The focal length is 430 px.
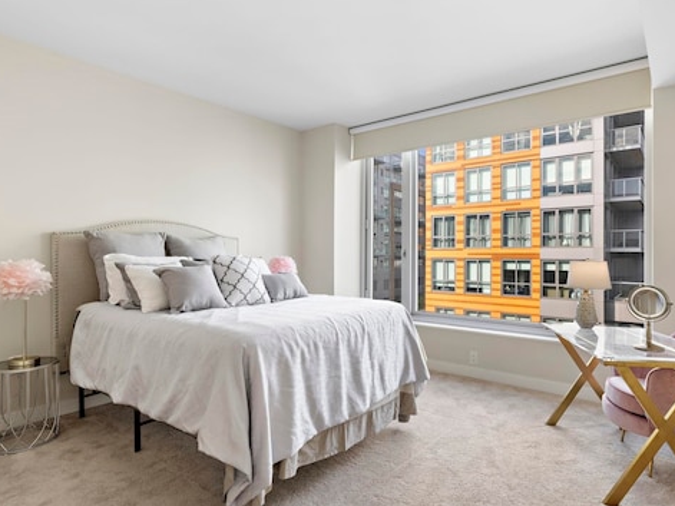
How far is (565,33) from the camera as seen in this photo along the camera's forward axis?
266 centimetres

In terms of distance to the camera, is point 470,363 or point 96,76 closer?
point 96,76

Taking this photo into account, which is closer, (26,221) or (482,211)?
(26,221)

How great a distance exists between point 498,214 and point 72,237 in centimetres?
352

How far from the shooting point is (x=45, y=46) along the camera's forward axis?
297cm

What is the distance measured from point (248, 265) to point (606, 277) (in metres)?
2.36

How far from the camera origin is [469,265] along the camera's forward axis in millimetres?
4219

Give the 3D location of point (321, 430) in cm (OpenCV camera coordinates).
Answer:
(-7, 87, 207)

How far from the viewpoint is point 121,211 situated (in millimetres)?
3353

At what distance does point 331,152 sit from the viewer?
458cm

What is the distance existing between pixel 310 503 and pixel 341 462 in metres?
0.41

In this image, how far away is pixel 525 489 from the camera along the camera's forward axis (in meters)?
1.99

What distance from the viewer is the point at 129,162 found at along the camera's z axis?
11.2 feet

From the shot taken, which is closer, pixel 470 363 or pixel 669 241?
pixel 669 241

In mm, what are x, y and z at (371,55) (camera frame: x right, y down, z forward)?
(243, -1373, 3005)

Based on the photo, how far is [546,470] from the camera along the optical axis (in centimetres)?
216

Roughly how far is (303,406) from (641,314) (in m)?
1.81

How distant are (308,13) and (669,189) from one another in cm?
254

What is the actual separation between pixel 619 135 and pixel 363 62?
82.8 inches

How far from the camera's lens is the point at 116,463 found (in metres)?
2.30

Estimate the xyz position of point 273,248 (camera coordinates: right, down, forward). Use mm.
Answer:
(-673, -41, 4525)

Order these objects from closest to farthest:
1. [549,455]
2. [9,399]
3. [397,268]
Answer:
1. [549,455]
2. [9,399]
3. [397,268]

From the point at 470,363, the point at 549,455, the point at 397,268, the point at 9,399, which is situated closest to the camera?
the point at 549,455
